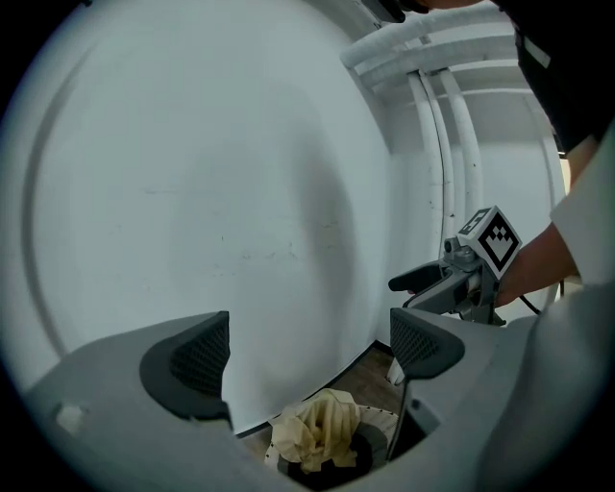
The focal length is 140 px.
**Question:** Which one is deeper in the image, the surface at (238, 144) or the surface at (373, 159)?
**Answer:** the surface at (373, 159)

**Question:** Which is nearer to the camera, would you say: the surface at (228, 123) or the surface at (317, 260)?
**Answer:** the surface at (228, 123)

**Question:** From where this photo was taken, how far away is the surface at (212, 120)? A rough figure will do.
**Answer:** 25cm

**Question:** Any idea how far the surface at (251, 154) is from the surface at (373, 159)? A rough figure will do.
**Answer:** 67cm

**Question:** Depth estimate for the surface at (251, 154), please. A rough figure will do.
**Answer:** 32cm

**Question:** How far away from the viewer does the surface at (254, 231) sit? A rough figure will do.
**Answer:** 36cm

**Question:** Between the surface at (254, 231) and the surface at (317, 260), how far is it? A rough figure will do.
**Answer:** 25cm

